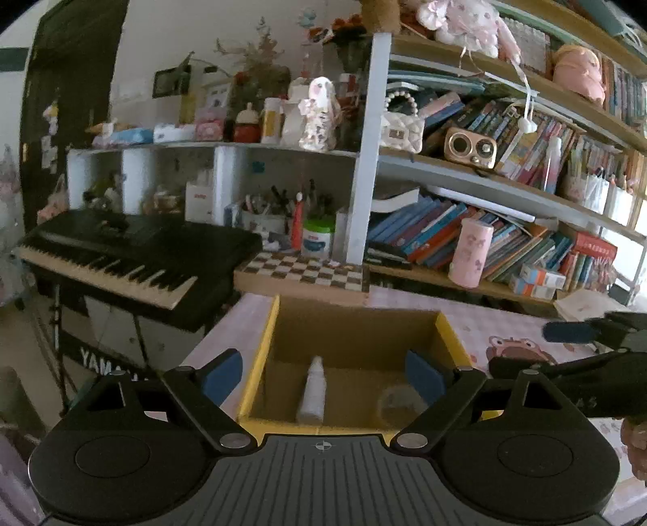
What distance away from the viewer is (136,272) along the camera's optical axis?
60.4 centimetres

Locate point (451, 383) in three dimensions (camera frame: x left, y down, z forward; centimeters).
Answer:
(-4.4, 3.6, 9.4)

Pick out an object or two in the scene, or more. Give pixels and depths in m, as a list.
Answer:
- yellow-rimmed cardboard box (356, 344): 0.434 m
- white bottle (312, 391): 0.354 m

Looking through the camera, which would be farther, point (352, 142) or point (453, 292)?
point (453, 292)

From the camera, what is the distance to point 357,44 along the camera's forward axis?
25.68 inches

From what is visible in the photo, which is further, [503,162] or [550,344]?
[503,162]

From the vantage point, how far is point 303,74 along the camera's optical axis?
2.394ft

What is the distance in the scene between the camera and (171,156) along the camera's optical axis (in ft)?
3.285

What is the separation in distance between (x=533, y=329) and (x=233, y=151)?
96.6 centimetres

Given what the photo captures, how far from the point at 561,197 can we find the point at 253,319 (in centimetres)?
85.3

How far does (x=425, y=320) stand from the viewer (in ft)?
1.366

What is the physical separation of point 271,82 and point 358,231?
1.672 ft

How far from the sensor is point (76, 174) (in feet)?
2.914

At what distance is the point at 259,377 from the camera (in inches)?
10.77

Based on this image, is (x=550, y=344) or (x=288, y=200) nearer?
(x=550, y=344)

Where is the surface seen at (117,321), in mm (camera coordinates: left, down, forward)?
(886, 178, 1056)

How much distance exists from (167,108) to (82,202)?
22.23 inches

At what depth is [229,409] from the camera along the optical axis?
0.347m
